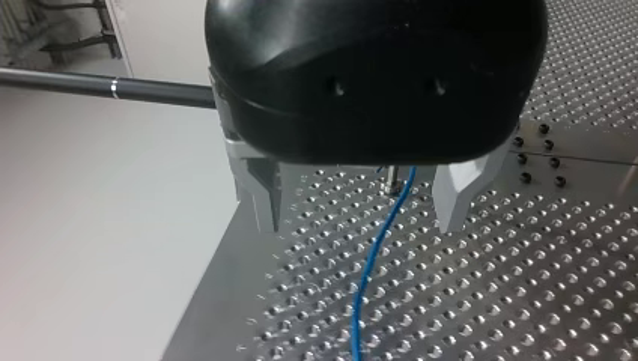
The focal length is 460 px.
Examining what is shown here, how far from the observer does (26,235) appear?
4.463 feet

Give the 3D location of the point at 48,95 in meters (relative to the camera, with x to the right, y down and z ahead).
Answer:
(-1.177, -0.409, 1.973)

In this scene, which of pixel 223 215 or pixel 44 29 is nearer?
pixel 223 215

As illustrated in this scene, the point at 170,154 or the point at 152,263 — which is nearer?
the point at 152,263

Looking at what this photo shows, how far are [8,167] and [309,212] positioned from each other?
1622 mm

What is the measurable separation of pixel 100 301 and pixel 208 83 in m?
1.079

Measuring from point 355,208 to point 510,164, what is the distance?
167 mm

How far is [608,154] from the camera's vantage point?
18.18 inches

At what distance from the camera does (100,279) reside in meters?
1.234

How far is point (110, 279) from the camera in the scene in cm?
123.3

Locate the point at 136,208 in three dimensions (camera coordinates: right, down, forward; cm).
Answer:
(-58.7, 5.6, 144.2)

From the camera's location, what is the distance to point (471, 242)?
0.371m

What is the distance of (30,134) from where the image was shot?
1.752m

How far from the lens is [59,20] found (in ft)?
6.807

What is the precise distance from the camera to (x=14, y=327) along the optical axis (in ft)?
3.694

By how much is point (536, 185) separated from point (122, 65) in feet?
7.034

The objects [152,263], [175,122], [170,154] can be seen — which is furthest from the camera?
[175,122]
